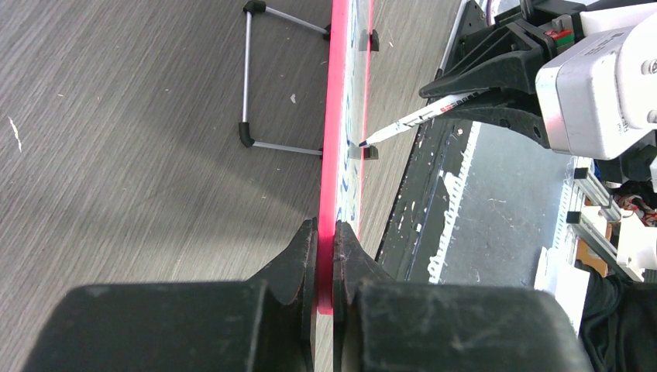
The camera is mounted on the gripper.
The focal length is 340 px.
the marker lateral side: right
